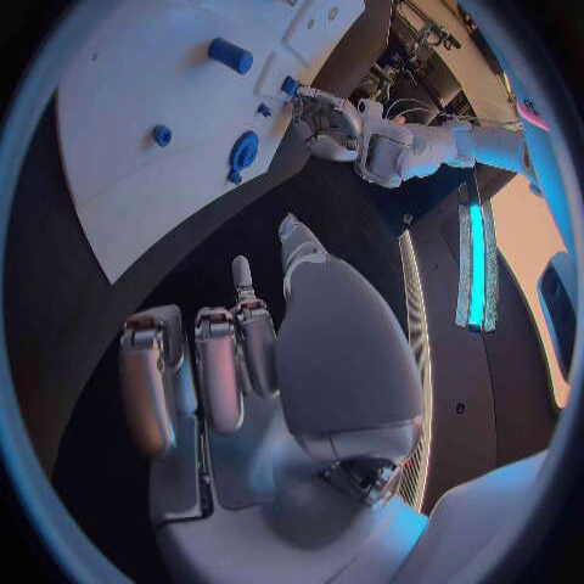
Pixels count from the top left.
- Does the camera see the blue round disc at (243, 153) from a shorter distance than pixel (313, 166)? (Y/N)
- Y
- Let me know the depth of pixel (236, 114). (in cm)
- It's 15.9 centimeters away.
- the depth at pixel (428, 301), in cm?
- The depth is 139.2 centimeters.
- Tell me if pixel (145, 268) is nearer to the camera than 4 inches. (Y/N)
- N
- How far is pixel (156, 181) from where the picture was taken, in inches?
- 4.8 inches from the camera.
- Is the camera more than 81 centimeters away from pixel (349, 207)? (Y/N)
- Y
